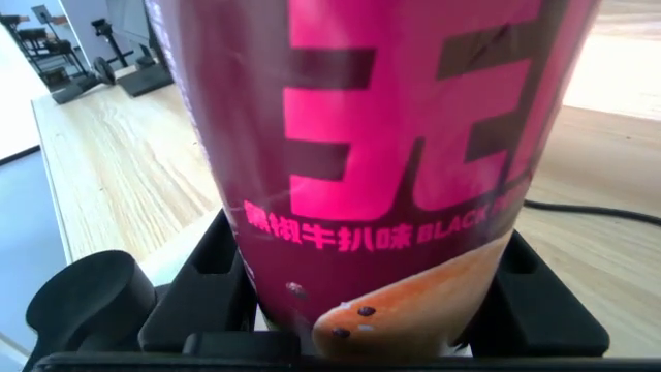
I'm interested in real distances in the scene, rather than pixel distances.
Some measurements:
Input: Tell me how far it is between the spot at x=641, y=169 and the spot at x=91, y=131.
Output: It's about 0.768 meters.
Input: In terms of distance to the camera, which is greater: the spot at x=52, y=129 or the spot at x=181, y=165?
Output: Probably the spot at x=52, y=129.
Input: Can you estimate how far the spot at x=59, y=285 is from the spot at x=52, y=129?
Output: Looks like 0.713 meters.
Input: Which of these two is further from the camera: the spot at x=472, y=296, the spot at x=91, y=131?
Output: That's the spot at x=91, y=131.
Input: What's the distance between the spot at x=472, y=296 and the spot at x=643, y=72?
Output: roughly 0.423 meters
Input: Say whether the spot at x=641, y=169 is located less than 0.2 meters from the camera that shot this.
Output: nope
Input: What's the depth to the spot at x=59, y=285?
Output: Looks like 0.109 meters.
